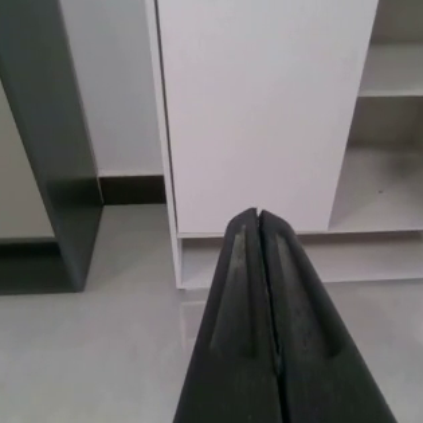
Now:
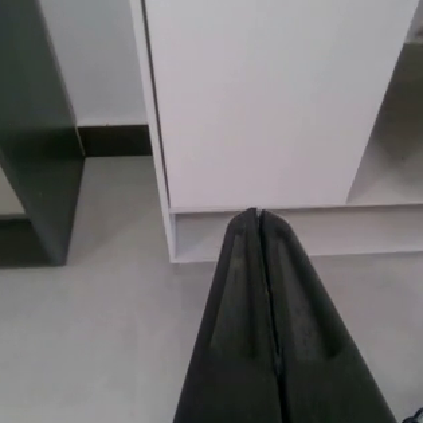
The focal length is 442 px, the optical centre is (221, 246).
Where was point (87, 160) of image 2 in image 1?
[105, 207]
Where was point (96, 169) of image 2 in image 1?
[112, 215]
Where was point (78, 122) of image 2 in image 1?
[99, 173]
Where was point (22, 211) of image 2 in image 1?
[52, 235]
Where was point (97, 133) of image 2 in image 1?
[115, 183]
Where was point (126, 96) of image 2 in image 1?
[141, 149]
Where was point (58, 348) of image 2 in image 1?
[74, 361]
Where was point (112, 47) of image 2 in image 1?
[131, 110]
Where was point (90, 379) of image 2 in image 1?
[103, 387]
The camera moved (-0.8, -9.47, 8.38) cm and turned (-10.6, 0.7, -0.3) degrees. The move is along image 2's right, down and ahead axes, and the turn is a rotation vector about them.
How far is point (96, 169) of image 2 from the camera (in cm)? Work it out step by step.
Same point in image 1: (112, 215)
Lens distortion: small
Without the rotation = (112, 215) rotated by (10.6, -0.7, 0.3) degrees = (103, 130)
Shift in y = 130 - 169 = -39 px
Pixels from centre = 130 - 246 = -116 px
Depth = (focal length * move down - pixels from centre * move ahead) / shift = (442 * (-9.47) - (-116) * 8.38) / (-39) = (-4185.74 - (-972.08)) / (-39) = -3213.66 / (-39) = 82.4 cm
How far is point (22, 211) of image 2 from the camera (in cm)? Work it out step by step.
Same point in image 1: (52, 235)
Lens distortion: small
Without the rotation = (52, 235) rotated by (10.6, -0.7, 0.3) degrees = (42, 151)
Shift in y = 151 - 211 = -60 px
Pixels from centre = 151 - 246 = -95 px
Depth = (focal length * move down - pixels from centre * move ahead) / shift = (442 * (-9.47) - (-95) * 8.38) / (-60) = (-4185.74 - (-796.1)) / (-60) = -3389.64 / (-60) = 56.5 cm
